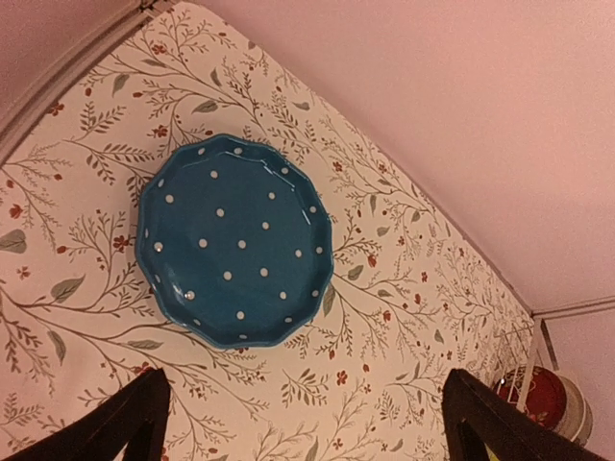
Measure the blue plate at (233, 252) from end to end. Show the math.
Actual size ~ 19.2 cm
Edges: (187, 146), (282, 340)
Apparent size = sqrt((282 - 187)**2 + (340 - 146)**2) = 216 px
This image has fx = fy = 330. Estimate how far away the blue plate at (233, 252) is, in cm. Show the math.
Depth = focal length * actual size / apparent size = 330 * 19.2 / 216 = 29.3 cm
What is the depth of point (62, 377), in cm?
18.4
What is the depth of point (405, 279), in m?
0.439
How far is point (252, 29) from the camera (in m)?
0.379
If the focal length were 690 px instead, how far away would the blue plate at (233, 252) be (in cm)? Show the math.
Depth = focal length * actual size / apparent size = 690 * 19.2 / 216 = 61.3 cm
